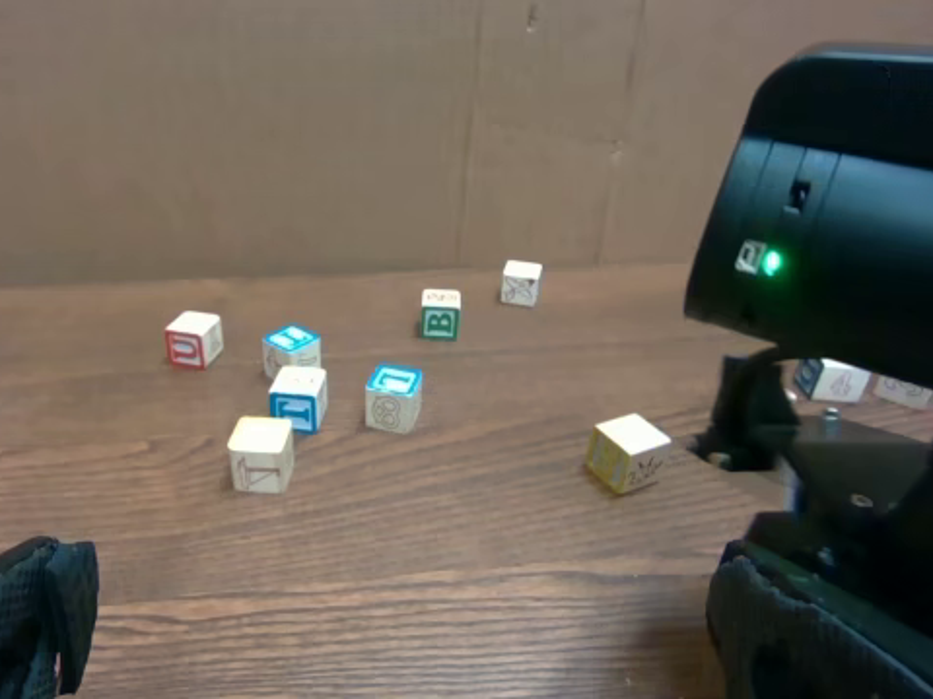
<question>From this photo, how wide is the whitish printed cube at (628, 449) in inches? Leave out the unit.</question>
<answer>1.7</answer>
